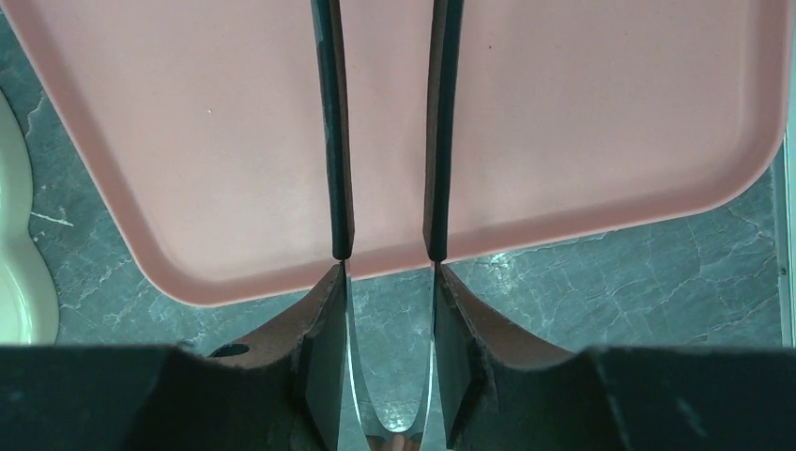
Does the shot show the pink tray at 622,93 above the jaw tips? yes
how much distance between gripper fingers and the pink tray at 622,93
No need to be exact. 0.13 m
